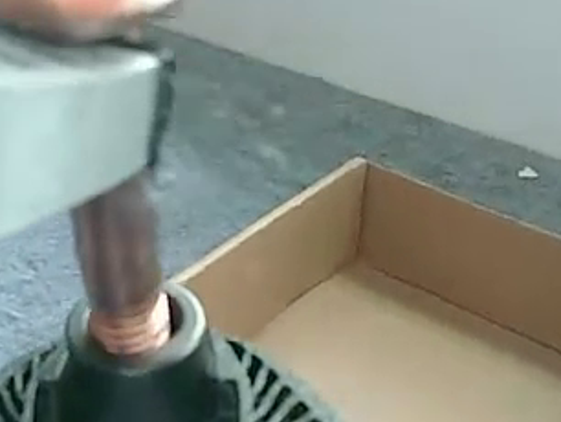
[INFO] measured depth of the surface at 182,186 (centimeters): 43.8
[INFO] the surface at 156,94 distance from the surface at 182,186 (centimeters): 34.6
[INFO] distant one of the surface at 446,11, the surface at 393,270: surface at 446,11
